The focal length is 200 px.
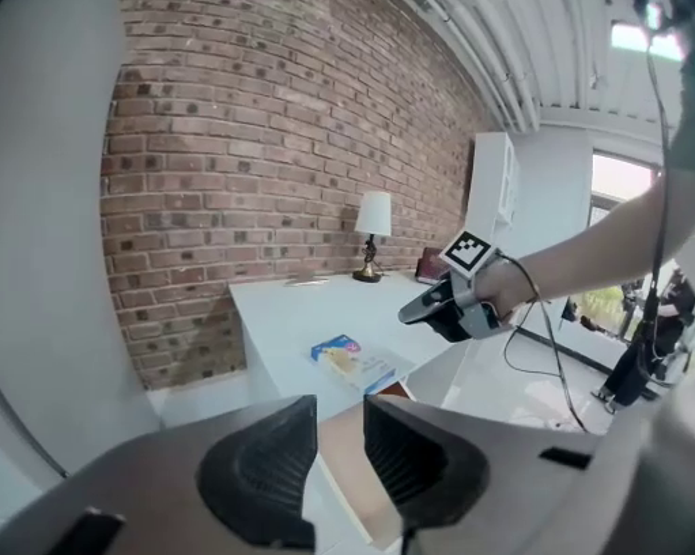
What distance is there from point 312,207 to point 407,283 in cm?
55.4

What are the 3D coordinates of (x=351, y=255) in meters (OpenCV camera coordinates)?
(0.020, -0.110, 0.990)

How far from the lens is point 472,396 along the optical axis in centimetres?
118.0

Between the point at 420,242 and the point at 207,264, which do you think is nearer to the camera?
the point at 207,264

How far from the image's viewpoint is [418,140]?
1.068m

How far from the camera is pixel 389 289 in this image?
33.41 inches

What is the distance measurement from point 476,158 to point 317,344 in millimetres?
1888

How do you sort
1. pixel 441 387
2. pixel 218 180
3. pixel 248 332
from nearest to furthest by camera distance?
pixel 248 332 → pixel 218 180 → pixel 441 387

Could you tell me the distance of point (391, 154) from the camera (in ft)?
3.178

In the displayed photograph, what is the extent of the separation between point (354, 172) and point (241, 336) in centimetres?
85.3

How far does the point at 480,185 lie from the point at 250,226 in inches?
67.06

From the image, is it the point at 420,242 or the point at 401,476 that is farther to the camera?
the point at 420,242

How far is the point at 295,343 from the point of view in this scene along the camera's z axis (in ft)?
1.306

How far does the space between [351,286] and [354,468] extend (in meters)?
0.610

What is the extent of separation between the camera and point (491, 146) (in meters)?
1.318

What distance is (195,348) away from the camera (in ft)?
2.039

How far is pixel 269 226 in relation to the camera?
707mm

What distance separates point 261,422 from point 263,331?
0.390 meters

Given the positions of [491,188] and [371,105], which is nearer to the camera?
[371,105]

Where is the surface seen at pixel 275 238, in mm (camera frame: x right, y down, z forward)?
(-268, -147, 732)

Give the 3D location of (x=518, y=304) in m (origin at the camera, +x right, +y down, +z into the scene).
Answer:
(0.227, 0.032, 0.227)

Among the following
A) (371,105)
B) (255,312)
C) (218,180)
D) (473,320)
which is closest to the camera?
(473,320)

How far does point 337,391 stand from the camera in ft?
0.958
